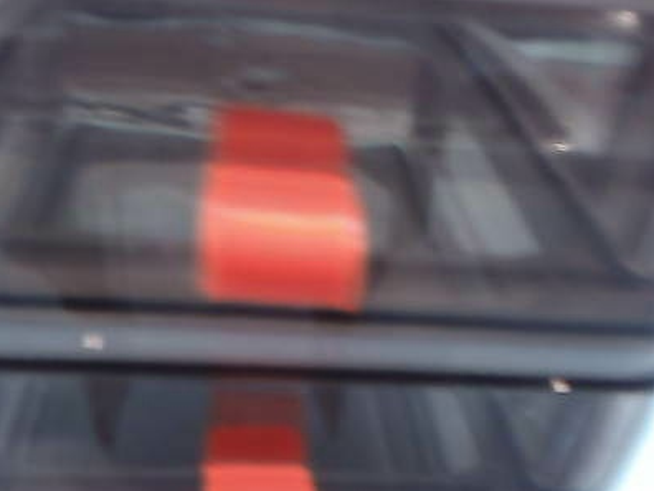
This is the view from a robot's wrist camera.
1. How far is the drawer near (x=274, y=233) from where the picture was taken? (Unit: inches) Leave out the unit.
3.1
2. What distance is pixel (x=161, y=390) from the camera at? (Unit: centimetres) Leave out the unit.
10.7
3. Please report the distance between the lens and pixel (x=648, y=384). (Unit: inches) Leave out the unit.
4.4
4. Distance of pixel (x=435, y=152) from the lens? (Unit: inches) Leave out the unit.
3.7
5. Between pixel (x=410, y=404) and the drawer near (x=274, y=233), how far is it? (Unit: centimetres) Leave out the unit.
4.7
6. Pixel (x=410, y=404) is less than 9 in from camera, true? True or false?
true
